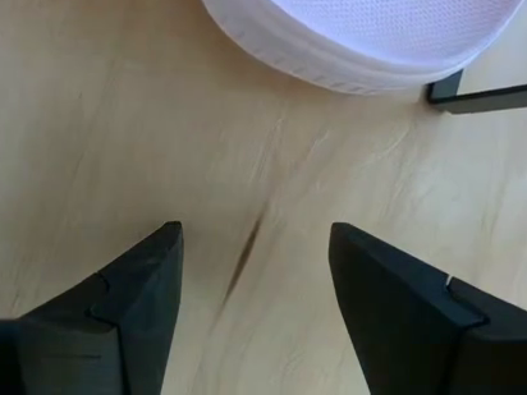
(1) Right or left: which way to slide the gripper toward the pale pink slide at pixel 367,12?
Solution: Right
